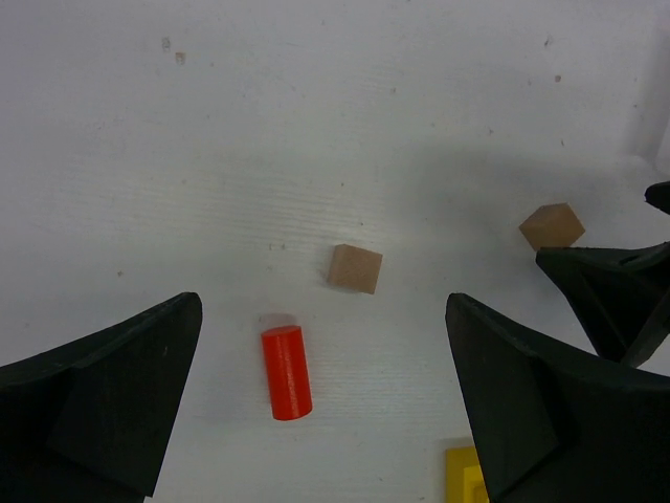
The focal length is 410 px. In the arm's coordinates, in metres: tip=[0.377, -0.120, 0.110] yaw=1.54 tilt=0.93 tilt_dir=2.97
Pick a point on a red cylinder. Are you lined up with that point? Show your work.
Red cylinder: at (283, 343)
Spot straight below the gripper: (293, 307)
Error right in the image ≈ -0.007 m
Error up in the image ≈ -0.019 m
Image right, in the arm's axes = (cos(yaw), sin(yaw)) = (cos(1.54), sin(1.54)) = (0.031, 1.000)
Image up, in the arm's axes = (-sin(yaw), cos(yaw)) = (-1.000, 0.031)
Move = error right × image right + error up × image up = -0.007 × (0.031, 1.000) + (-0.019) × (-1.000, 0.031) = (0.019, -0.008) m
Goal = tip + move = (0.377, -0.120) + (0.019, -0.008) = (0.396, -0.128) m
Length of the move = √(0.019² + (-0.008)²) = 0.021 m
Lined up (within 0.02 m)? 0.021 ≥ 0.02, so no
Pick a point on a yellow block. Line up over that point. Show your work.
Yellow block: at (466, 487)
Spot straight below the gripper: (293, 307)
Error right in the image ≈ 0.109 m
Error up in the image ≈ -0.113 m
Image right, in the arm's axes = (cos(yaw), sin(yaw)) = (cos(1.54), sin(1.54)) = (0.031, 1.000)
Image up, in the arm's axes = (-sin(yaw), cos(yaw)) = (-1.000, 0.031)
Move = error right × image right + error up × image up = 0.109 × (0.031, 1.000) + (-0.113) × (-1.000, 0.031) = (0.116, 0.105) m
Goal = tip + move = (0.377, -0.120) + (0.116, 0.105) = (0.493, -0.015) m
Length of the move = √(0.116² + 0.105²) = 0.156 m
Lined up before moving (within 0.02 m)? 0.156 ≥ 0.02, so no
